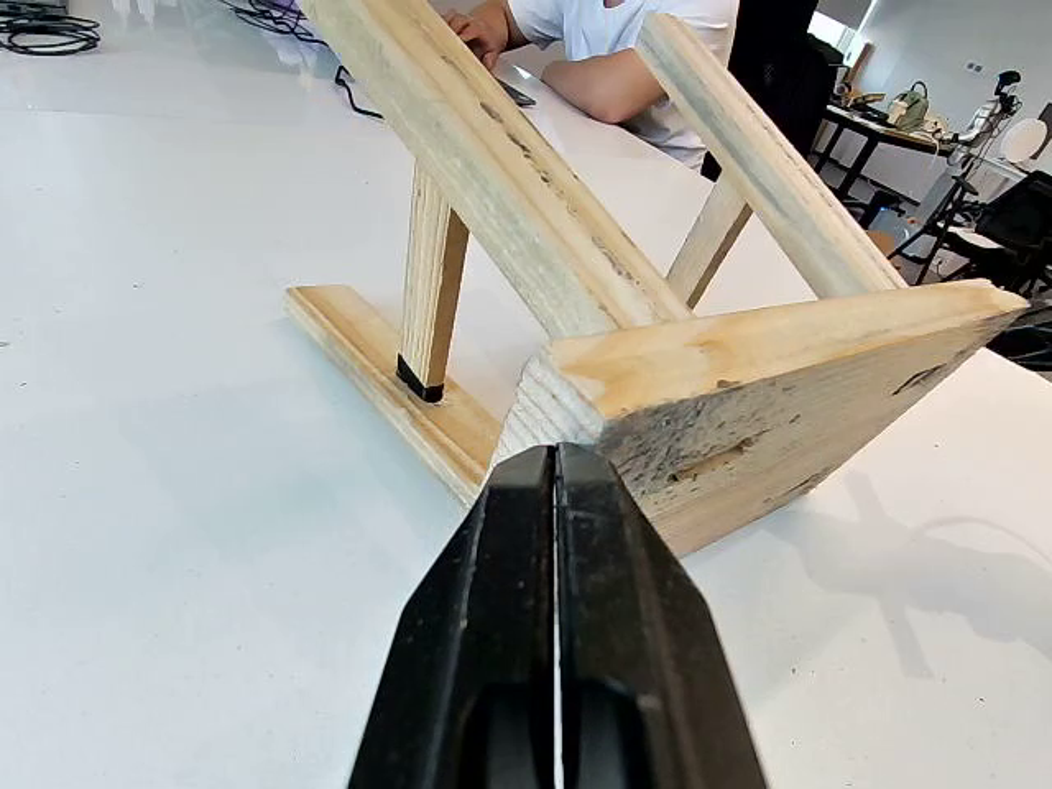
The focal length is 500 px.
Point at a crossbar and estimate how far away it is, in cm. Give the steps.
Location: (431, 280)
Opposite edges: (404, 280), (460, 285)
Size in pixels = sqrt((460 - 404)^2 + (285 - 280)^2) = 56 px
Real size: about 2.2 cm
Depth = focal length * real size / size in pixels = 500 * 2.2 / 56 = 19.6 cm
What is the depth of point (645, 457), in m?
0.11
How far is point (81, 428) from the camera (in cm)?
19.6
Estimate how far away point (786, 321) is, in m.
0.13
